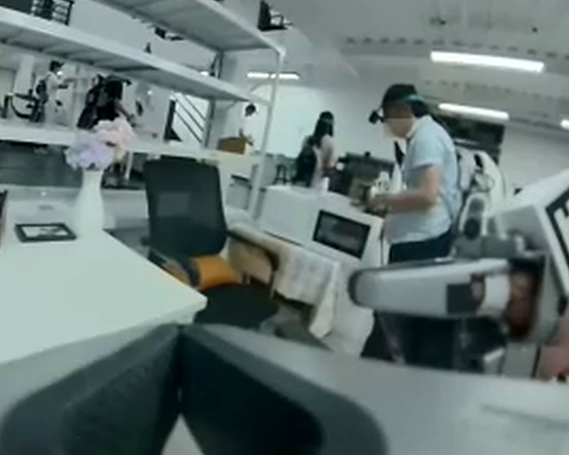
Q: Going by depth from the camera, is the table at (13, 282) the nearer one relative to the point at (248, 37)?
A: Yep.
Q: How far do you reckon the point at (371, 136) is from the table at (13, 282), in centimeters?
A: Roughly 549.6 centimeters in a straight line.
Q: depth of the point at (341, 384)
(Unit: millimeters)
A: Approximately 76 millimeters.
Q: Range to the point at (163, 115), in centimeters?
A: Maybe 387.4 centimeters.
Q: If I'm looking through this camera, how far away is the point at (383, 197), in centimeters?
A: Approximately 158.2 centimeters.
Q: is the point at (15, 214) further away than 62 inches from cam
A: Nope.
